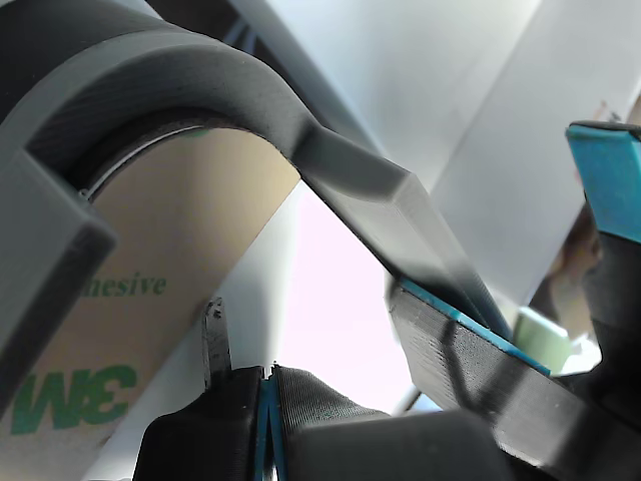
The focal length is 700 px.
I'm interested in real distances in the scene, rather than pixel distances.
Kindly provide the distance between point x=520, y=37 and point x=368, y=70.
=> roughly 119 mm
What's the as-the-crow-flies distance from point x=319, y=341 to point x=212, y=217?
=> It comes to 49 mm.
Give me the range from the camera to point x=535, y=164.
=> Approximately 325 mm.
Depth-wise, which is further back, point x=520, y=37 or point x=212, y=217?
=> Probably point x=520, y=37.
Need to know if point x=319, y=341 is further from the camera than point x=439, y=98. Answer yes or no.
=> no
Camera distance of point x=605, y=117?
=> Around 312 mm.
